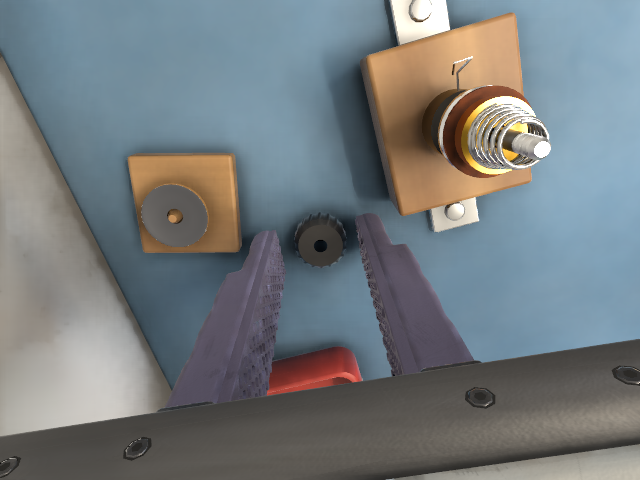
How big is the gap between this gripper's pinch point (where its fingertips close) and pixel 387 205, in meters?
0.04

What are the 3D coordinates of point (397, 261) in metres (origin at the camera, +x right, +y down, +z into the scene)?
(0.027, 0.008, 0.145)

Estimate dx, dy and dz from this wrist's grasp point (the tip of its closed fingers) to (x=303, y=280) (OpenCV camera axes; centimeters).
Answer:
(-0.9, 2.0, 2.2)

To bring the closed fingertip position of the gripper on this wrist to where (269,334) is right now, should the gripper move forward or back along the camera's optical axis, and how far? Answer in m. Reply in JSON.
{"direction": "back", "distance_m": 0.061}

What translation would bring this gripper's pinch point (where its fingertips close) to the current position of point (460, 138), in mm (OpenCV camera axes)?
(45, -35, -77)

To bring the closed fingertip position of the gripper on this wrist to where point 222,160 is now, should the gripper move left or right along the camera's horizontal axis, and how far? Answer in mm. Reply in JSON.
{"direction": "left", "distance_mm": 46}

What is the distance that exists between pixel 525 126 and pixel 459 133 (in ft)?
0.07

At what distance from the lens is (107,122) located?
200 mm

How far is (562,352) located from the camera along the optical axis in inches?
2.94

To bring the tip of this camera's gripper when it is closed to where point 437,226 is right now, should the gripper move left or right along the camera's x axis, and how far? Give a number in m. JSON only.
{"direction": "right", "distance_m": 0.061}

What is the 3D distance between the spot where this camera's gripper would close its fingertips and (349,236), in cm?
2.1

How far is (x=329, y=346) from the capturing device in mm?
246

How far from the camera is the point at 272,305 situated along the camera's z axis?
160 mm

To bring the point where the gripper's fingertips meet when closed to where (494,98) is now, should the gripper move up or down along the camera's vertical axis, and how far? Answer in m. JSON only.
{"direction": "up", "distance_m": 0.046}

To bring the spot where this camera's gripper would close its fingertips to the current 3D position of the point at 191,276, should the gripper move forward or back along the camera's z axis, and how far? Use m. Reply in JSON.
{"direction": "forward", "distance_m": 0.021}

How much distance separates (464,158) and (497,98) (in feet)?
0.07

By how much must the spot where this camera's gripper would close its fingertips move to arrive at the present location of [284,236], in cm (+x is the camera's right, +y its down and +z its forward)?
(-1.9, -0.4, 1.3)

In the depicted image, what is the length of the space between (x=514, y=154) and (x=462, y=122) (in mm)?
20

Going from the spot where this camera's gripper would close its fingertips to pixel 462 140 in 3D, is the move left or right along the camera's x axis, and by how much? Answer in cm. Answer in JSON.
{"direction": "right", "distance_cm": 4.5}

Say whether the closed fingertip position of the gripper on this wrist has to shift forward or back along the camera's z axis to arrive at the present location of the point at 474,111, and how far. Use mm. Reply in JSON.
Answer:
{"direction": "back", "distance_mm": 80}
